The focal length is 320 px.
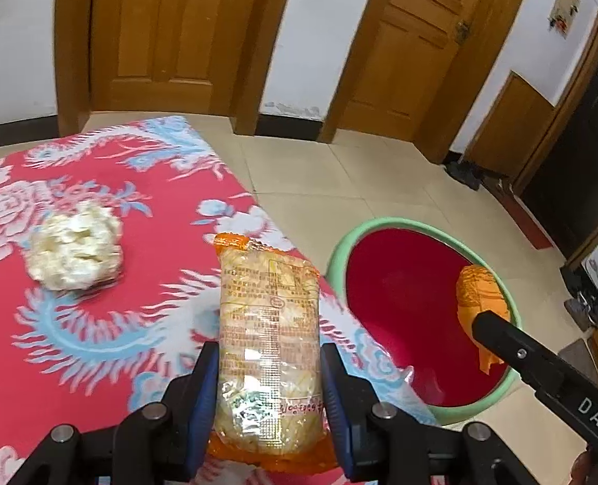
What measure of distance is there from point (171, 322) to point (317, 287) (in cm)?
10.6

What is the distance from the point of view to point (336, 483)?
0.14 m

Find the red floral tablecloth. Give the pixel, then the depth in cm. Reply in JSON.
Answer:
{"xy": [18, 393], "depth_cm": 11.9}

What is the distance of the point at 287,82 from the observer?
138.5 cm

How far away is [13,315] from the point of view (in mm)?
150

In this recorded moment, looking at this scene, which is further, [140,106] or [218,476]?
[140,106]

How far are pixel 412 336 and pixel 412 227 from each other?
20.9 cm

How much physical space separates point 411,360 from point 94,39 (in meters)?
1.80

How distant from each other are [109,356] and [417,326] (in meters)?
0.45

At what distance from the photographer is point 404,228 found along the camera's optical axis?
387 millimetres

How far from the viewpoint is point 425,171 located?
74.64 inches

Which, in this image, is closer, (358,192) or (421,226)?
(421,226)

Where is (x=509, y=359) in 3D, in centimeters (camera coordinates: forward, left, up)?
(13.0, -11.0, -5.7)

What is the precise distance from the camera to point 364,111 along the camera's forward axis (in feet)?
6.12

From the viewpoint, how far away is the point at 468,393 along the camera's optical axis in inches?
12.48

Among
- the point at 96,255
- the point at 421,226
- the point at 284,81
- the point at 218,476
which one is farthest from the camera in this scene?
the point at 284,81

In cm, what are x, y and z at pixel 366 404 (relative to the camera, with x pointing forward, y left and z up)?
(8.0, -2.0, -4.5)

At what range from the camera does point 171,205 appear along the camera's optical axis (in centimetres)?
26.4

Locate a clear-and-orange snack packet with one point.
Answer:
(270, 341)

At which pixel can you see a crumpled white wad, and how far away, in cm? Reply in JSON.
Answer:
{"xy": [76, 253], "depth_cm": 16.1}
